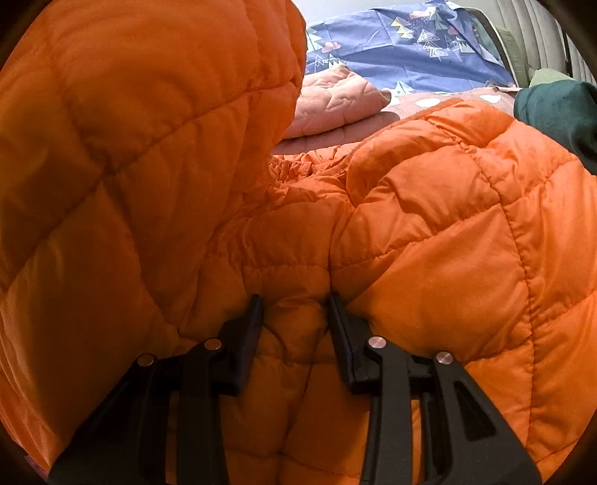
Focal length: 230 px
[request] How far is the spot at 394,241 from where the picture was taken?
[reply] 4.0 in
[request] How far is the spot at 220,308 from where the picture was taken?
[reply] 4.0 in
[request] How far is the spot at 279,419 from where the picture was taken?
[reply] 3.1 in
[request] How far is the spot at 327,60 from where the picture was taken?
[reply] 29.0 in
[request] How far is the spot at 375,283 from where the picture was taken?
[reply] 3.9 in
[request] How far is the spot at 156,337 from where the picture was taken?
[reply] 3.2 in
